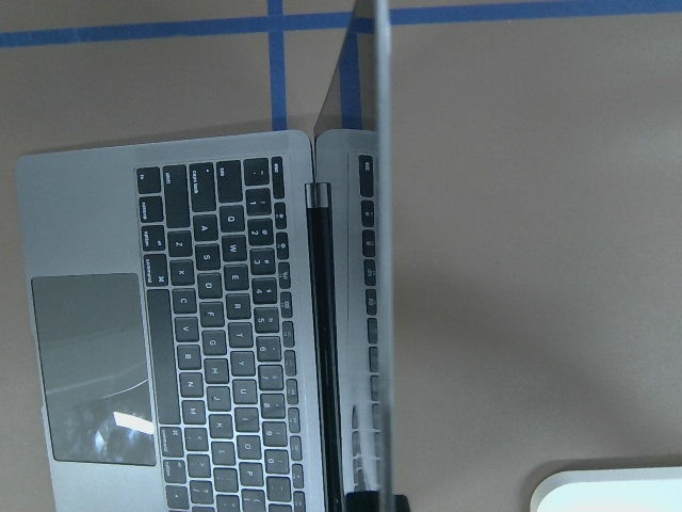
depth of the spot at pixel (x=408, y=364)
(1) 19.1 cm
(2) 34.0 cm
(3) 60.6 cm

2

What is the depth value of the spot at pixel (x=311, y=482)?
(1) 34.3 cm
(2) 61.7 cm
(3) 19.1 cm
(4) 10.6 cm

1

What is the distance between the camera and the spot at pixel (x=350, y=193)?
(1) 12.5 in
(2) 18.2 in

1

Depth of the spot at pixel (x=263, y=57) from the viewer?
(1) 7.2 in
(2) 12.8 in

2

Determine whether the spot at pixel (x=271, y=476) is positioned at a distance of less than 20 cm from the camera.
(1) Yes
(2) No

2

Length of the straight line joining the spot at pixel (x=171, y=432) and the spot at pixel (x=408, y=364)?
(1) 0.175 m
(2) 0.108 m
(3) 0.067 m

1

